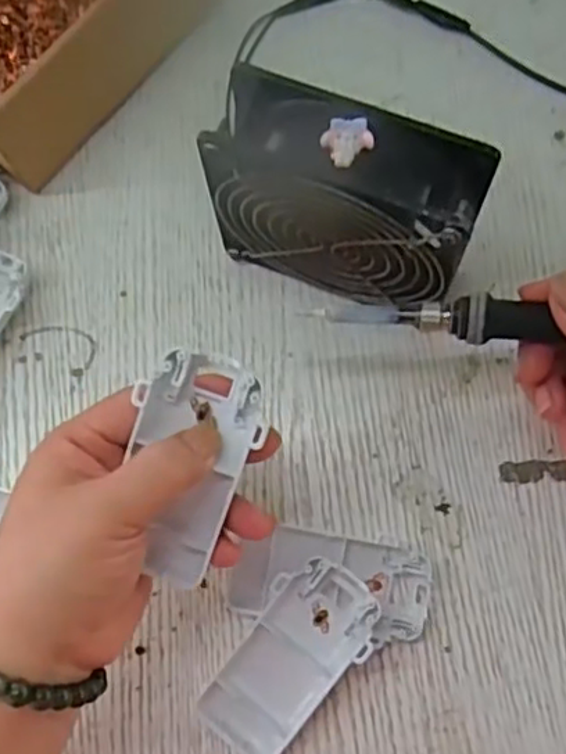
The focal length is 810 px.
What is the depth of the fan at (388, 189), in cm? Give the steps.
Edges: (196, 142), (472, 235)
True size ≈ 13.5 cm
Size in pixels = sqrt((472 - 196)^2 + (235 - 142)^2) = 291 px
Distance from the camera = focal length * true size / size in pixels = 810 * 13.5 / 291 = 37.6 cm
